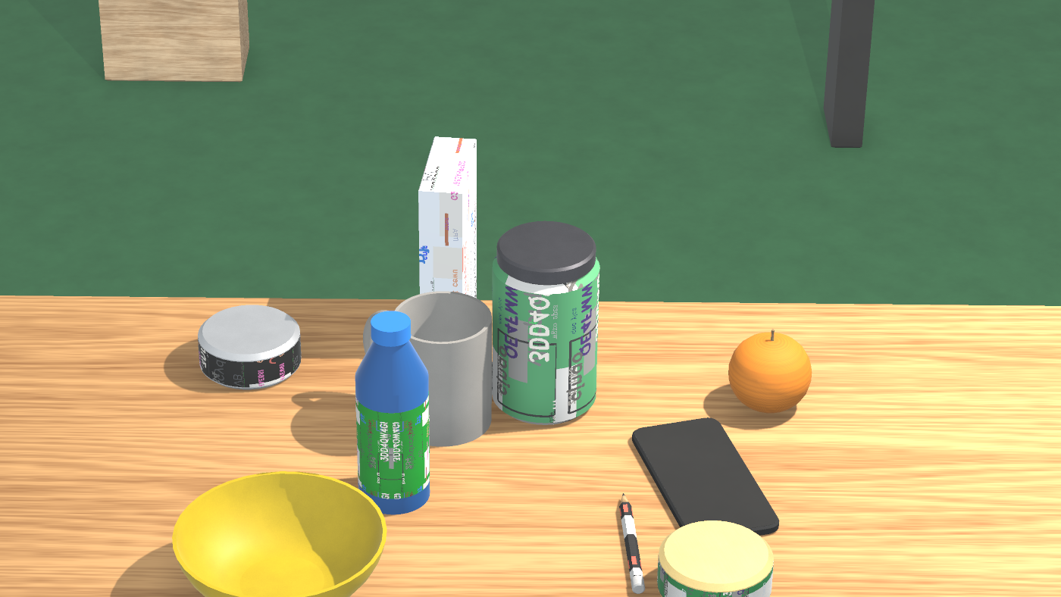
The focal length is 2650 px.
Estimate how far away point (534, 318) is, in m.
2.09
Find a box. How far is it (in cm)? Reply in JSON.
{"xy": [449, 217], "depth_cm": 216.2}
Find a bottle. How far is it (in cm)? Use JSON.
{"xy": [392, 418], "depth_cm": 199.9}
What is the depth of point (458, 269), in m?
2.19
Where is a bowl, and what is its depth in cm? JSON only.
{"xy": [280, 537], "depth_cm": 200.5}
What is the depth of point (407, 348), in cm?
199.1
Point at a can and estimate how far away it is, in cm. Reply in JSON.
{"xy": [715, 562], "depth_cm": 194.2}
